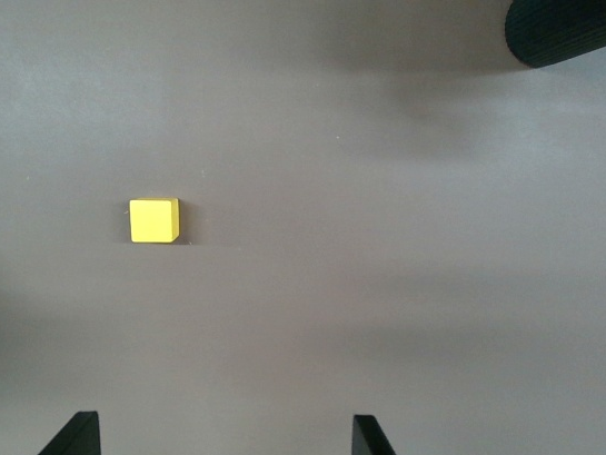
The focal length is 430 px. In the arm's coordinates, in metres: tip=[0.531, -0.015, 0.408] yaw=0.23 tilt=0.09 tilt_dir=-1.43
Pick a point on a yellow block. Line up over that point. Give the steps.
Yellow block: pixel (152, 216)
Going straight down, the gripper lands at: (249, 249)
Gap right in the image ≈ -0.112 m
Gap up in the image ≈ 0.050 m
Image right, in the arm's axes = (cos(yaw), sin(yaw)) = (cos(0.23), sin(0.23)) = (0.974, 0.228)
Image up, in the arm's axes = (-sin(yaw), cos(yaw)) = (-0.228, 0.974)
Move = gap right · image right + gap up · image up = -0.112 · (0.974, 0.228) + 0.050 · (-0.228, 0.974) = (-0.120, 0.023) m
Goal = tip + move = (0.531, -0.015) + (-0.120, 0.023) = (0.411, 0.008) m
Length of the move = √((-0.120)² + 0.023²) = 0.122 m
Lined up to begin with (within 0.02 m)? 0.122 ≥ 0.02, so no
